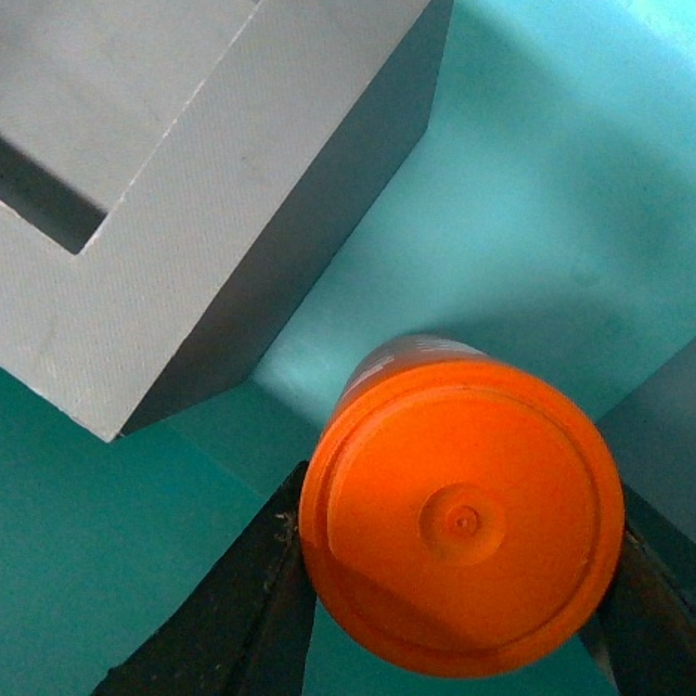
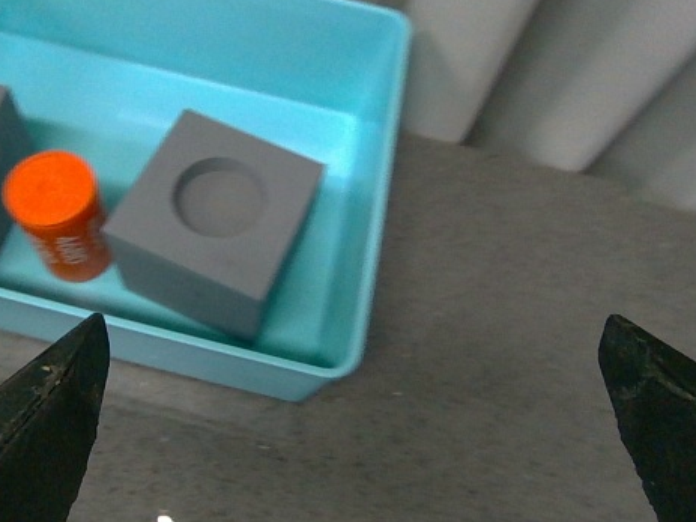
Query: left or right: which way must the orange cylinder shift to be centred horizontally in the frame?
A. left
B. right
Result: B
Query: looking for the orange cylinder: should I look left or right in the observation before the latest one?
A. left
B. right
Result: B
